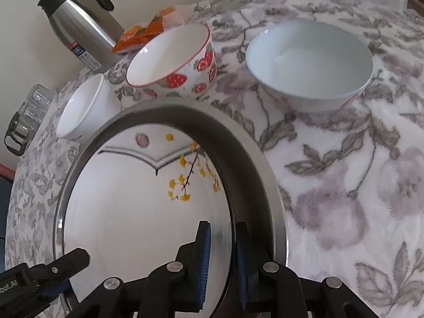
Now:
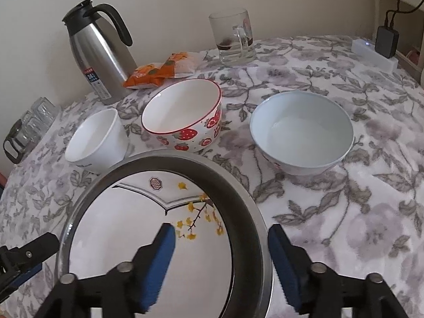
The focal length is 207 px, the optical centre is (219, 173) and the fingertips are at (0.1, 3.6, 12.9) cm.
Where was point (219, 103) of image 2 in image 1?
[209, 42]
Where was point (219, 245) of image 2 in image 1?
[217, 204]
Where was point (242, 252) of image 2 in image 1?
[246, 209]
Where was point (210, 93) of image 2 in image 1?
[199, 34]
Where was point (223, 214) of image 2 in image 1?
[218, 165]
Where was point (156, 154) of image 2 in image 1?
[140, 107]
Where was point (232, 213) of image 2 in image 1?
[232, 163]
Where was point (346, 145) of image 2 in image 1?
[365, 73]
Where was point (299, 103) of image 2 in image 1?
[302, 32]
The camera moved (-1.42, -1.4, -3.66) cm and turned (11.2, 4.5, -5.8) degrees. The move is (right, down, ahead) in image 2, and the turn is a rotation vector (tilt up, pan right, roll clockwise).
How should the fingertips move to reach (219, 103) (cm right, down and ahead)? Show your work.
In image 1: (209, 42)
Lens distortion: large, but it mostly cancels out here
Without the rotation = (209, 42) rotated by (-11.2, -4.5, 5.8) degrees = (205, 91)
Disparity in x = 205 - 219 = -14 px
Pixels from centre = 205 - 219 = -14 px
Depth = (focal length * move right - pixels from centre * move ahead) / disparity = (207 * (-1.42) - (-14) * (-3.66)) / (-14) = (-293.94 - 51.24) / (-14) = -345.18 / (-14) = 24.7 cm
Right of the camera ≈ 0.1 cm
Down from the camera ≈ -8.6 cm
From the fingertips = (right, down, depth) - fingertips = (0.1, -8.6, 24.7) - (0.1, 3.6, 12.9) = (0.0, -12.2, 11.8) cm
Between the fingers? no
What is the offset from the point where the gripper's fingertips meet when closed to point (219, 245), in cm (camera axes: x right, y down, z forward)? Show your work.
In image 1: (217, 204)
Lens distortion: small
Without the rotation = (217, 204) rotated by (-11.2, -4.5, 5.8) degrees = (195, 246)
Disparity in x = 195 - 219 = -24 px
Pixels from centre = 195 - 219 = -24 px
Depth = (focal length * move right - pixels from centre * move ahead) / disparity = (207 * (-1.42) - (-24) * (-3.66)) / (-24) = (-293.94 - 87.84) / (-24) = -381.78 / (-24) = 15.9 cm
Right of the camera ≈ 0.0 cm
Down from the camera ≈ 5.8 cm
From the fingertips = (right, down, depth) - fingertips = (0.0, 5.8, 15.9) - (0.1, 3.6, 12.9) = (-0.1, 2.2, 3.0) cm
Between the fingers? no
